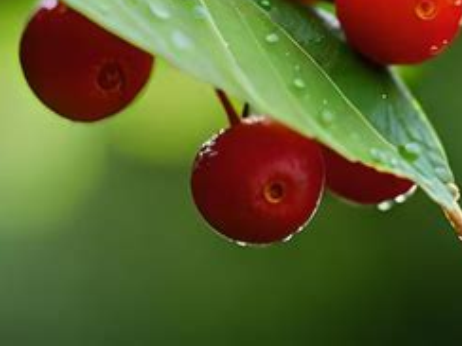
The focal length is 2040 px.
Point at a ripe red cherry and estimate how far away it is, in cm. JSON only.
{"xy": [80, 65], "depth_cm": 17.3}
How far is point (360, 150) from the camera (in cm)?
15.4
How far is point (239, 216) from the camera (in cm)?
17.0
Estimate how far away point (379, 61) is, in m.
0.176
